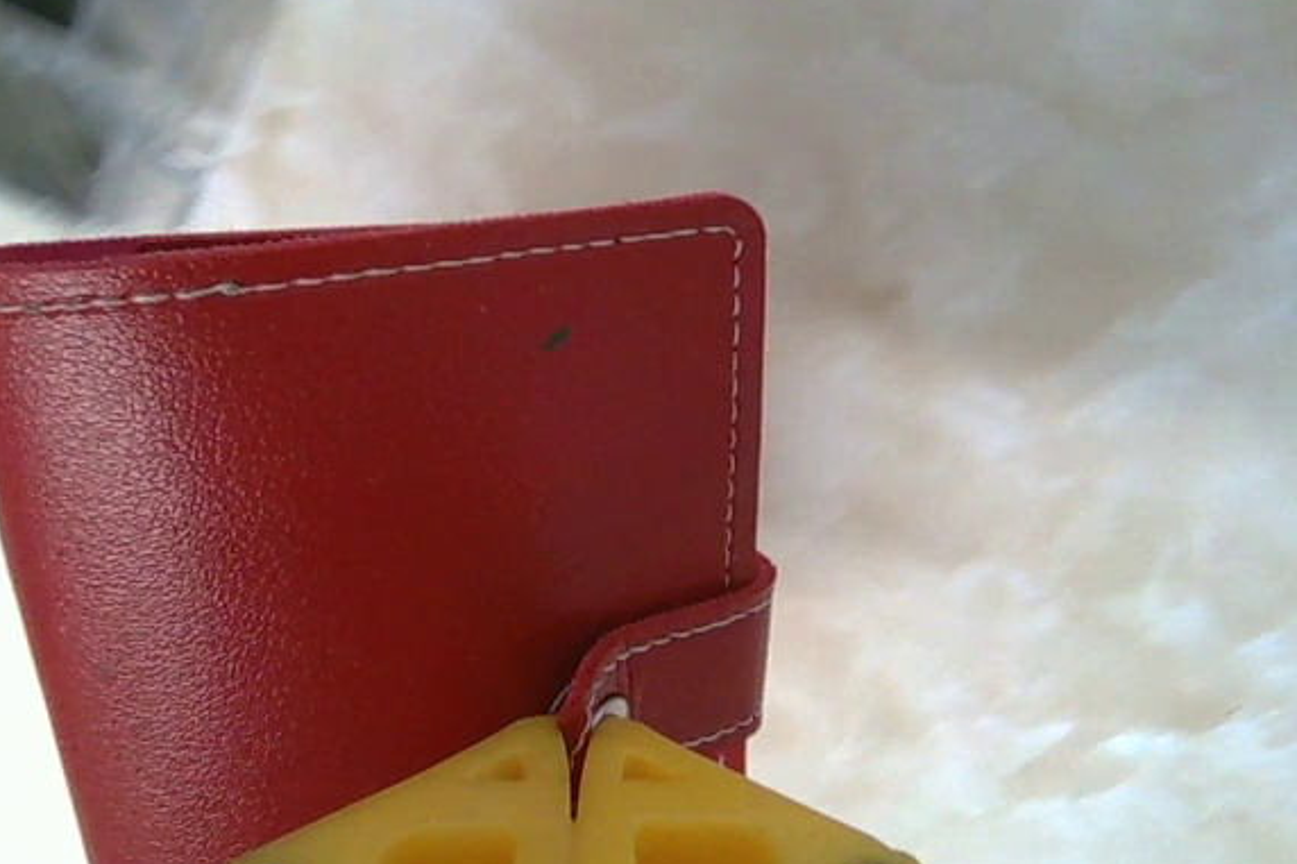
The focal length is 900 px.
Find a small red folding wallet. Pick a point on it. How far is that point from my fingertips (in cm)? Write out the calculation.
Where the fingertips would meet: pixel (577, 770), depth ≈ 9.3 cm
Small red folding wallet: pixel (361, 497), depth ≈ 7.8 cm
Ahead = object depth − fingertip depth = 7.8 − 9.3 = -1.5 cm
Right of the fingertips ≈ -1.9 cm
Down from the fingertips ≈ -3.0 cm
Total distance = √(ahead² + right² + down²) = √((-1.5)² + (-1.9)² + (-3.0)²) = 3.9 cm
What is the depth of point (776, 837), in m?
0.068
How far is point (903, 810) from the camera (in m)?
0.201
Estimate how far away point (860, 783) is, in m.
0.201
